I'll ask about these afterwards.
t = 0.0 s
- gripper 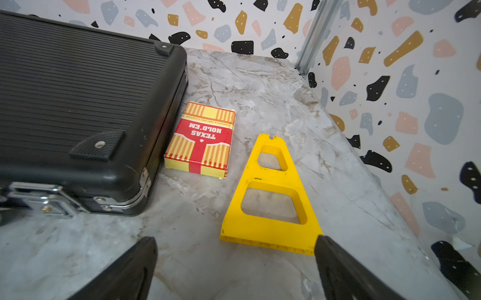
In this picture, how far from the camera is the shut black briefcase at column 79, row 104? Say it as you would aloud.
One hundred forty-one millimetres
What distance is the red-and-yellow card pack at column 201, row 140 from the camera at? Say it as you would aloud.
One hundred ninety-four millimetres
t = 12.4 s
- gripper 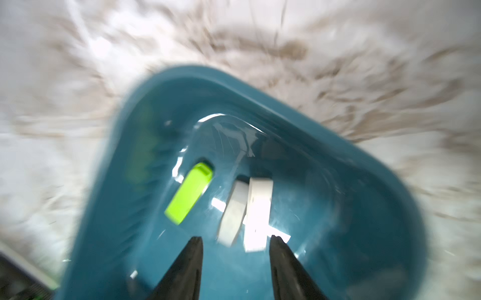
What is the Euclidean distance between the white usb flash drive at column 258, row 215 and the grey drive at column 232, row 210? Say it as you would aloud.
Twenty-two millimetres
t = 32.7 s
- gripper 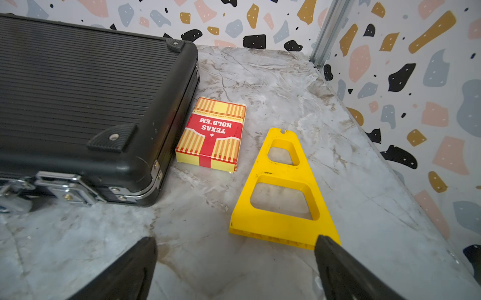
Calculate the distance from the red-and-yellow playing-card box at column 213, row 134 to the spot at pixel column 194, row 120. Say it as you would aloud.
Thirty-one millimetres
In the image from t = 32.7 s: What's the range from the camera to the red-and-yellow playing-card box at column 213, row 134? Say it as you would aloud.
One hundred ninety-six millimetres
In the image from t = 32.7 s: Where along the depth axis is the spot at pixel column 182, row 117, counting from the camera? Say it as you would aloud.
Two hundred three millimetres
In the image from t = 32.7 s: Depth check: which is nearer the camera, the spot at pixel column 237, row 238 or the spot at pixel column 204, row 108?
The spot at pixel column 237, row 238
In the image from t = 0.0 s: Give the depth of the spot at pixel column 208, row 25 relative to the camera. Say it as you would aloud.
Three hundred eighty-two millimetres
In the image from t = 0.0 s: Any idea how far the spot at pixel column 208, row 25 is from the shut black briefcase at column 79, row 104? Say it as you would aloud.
Three hundred thirty-seven millimetres
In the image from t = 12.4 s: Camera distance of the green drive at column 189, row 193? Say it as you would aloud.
One hundred forty-nine millimetres
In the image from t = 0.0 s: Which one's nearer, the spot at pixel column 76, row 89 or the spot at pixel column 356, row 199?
The spot at pixel column 76, row 89
